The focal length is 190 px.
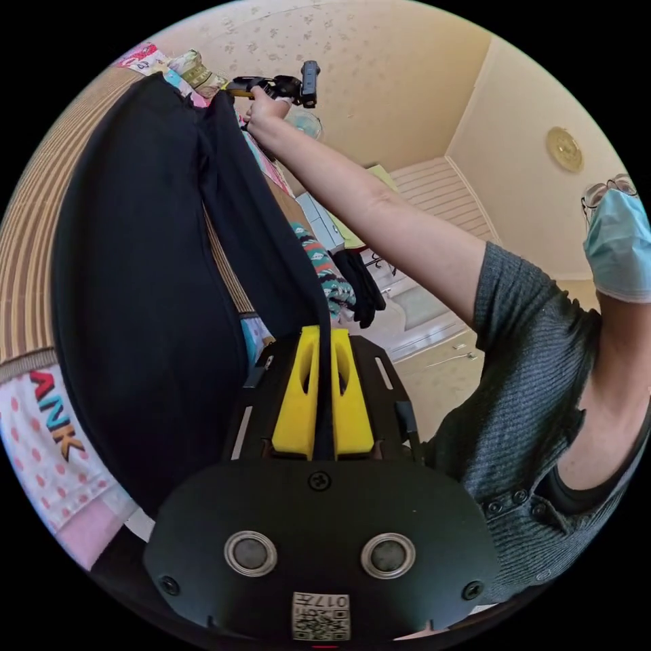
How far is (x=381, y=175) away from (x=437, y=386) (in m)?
2.72

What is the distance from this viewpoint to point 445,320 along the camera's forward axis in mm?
2654

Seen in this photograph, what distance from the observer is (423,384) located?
1319 mm

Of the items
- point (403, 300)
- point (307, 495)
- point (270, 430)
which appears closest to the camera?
point (307, 495)

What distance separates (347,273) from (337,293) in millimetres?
355

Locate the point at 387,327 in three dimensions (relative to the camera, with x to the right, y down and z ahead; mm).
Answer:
(910, -63, 2826)

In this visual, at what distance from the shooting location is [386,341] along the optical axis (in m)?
2.89

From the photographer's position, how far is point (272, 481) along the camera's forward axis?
45 millimetres

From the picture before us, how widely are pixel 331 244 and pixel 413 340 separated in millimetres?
1886

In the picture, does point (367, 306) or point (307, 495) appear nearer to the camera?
point (307, 495)

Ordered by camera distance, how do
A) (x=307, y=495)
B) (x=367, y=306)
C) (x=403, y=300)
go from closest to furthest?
(x=307, y=495) → (x=367, y=306) → (x=403, y=300)

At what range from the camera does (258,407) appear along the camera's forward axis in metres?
0.07

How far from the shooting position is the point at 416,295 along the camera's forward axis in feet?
8.67

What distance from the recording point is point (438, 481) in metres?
0.04

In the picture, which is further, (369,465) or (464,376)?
(464,376)

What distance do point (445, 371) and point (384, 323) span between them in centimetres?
157.4

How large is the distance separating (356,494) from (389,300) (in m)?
2.86

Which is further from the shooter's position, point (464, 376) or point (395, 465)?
point (464, 376)

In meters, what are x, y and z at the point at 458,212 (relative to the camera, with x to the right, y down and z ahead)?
(2.058, -1.879, 2.252)

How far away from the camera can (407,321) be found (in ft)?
9.07

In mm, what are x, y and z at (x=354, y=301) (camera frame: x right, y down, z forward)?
(139, -159, 982)

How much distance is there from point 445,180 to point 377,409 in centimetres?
375.2

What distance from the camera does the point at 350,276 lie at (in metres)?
1.03
